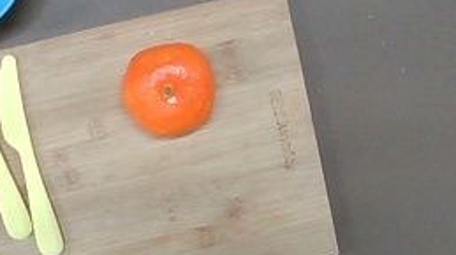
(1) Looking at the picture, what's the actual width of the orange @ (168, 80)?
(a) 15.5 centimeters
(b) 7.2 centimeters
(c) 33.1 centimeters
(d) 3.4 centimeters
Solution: (b) 7.2 centimeters
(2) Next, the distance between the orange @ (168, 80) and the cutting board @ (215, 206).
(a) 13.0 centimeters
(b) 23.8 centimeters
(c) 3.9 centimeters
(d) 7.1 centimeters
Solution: (a) 13.0 centimeters
